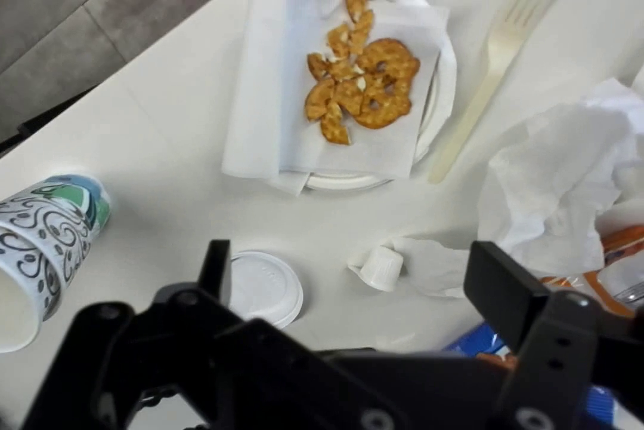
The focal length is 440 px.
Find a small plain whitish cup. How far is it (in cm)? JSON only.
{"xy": [381, 267], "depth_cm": 37.6}
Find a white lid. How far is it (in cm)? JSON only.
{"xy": [265, 287], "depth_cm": 41.5}
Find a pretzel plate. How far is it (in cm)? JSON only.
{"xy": [435, 119], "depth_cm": 31.8}
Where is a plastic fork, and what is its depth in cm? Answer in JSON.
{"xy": [486, 83], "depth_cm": 31.1}
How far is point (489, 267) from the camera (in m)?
0.14
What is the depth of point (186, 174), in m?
0.37
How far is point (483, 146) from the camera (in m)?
0.34
